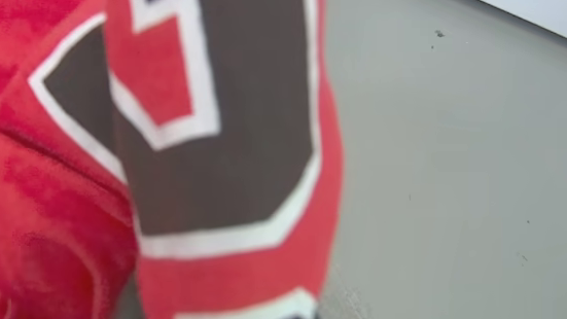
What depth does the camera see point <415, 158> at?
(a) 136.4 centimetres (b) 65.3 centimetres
b
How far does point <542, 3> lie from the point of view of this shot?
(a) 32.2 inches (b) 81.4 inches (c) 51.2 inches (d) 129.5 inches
a
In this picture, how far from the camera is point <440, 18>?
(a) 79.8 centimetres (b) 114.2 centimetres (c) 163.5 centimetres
a
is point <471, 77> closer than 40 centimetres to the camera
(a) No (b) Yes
a
